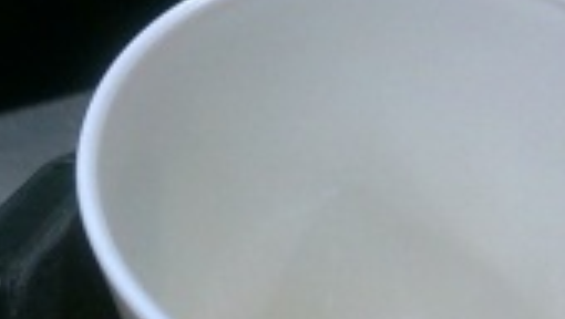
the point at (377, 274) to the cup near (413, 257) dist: 0.9 cm
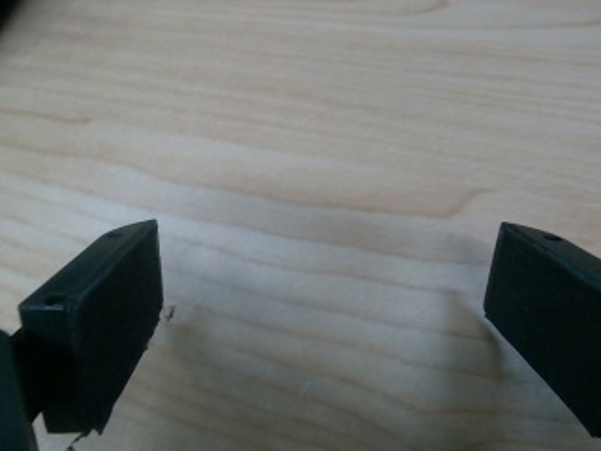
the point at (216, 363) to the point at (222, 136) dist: 7.5 cm
